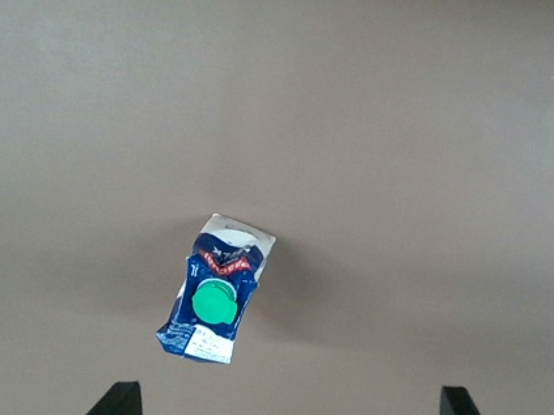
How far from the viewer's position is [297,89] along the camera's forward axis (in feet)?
1.82

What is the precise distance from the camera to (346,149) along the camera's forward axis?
0.56m

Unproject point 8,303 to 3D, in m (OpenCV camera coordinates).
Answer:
(-0.306, 0.110, 0.611)

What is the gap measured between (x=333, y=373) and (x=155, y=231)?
0.27 metres

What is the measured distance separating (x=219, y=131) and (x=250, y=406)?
325 mm

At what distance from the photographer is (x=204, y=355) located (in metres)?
0.40

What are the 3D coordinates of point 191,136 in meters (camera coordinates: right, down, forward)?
(-0.092, -0.078, 0.570)

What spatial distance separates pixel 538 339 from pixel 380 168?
0.921 feet

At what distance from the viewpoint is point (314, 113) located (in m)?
0.56

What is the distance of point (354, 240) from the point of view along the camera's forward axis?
0.57 m

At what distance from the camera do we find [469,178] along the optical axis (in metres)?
0.55

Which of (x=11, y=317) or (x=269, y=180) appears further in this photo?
(x=11, y=317)

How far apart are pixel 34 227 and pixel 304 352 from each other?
33.8 cm

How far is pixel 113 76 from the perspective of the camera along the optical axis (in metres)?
0.57

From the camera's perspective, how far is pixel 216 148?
1.868 feet

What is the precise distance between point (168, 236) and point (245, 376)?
7.41 inches

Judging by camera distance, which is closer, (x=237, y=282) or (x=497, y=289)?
(x=237, y=282)

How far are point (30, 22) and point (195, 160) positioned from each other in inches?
8.83

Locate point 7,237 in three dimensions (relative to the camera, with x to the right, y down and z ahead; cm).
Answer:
(-30.2, 3.4, 60.1)

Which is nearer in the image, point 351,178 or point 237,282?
point 237,282

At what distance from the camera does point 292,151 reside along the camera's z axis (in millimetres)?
563

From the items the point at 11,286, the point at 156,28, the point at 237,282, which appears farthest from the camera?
the point at 11,286

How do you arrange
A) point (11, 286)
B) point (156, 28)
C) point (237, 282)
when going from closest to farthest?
point (237, 282), point (156, 28), point (11, 286)
